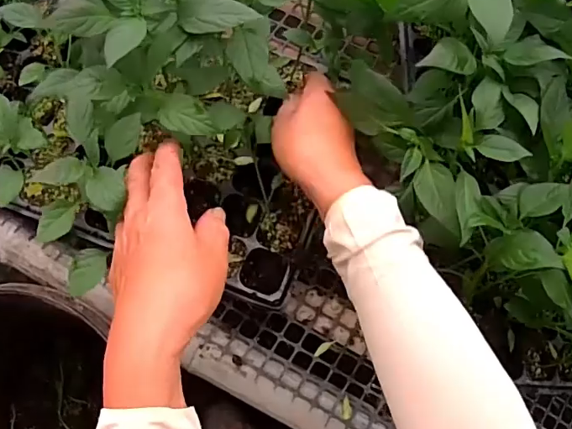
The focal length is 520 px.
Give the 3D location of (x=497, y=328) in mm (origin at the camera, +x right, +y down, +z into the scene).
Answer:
(220, 110, 494)

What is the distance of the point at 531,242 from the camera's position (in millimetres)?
324

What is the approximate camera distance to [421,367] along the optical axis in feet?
0.998

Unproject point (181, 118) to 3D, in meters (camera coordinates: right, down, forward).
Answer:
(-0.074, -0.071, 0.366)

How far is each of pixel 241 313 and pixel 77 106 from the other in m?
0.272

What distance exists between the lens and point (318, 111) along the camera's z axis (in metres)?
0.396

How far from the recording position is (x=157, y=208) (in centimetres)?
32.2

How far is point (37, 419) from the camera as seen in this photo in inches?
27.52

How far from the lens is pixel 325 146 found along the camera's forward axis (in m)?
0.385

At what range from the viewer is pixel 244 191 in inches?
20.54

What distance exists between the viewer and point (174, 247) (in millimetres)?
300

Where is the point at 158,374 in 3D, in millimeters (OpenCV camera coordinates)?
(-70, 86, 267)

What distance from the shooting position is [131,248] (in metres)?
0.314

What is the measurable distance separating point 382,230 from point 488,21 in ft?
0.539
